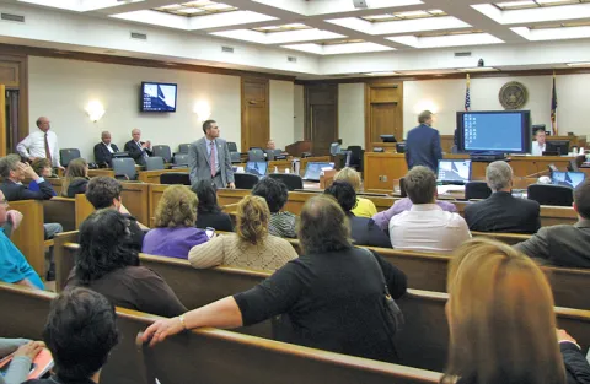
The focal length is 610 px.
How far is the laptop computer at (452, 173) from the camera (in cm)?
698.4
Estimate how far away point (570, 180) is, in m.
6.146
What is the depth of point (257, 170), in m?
9.031
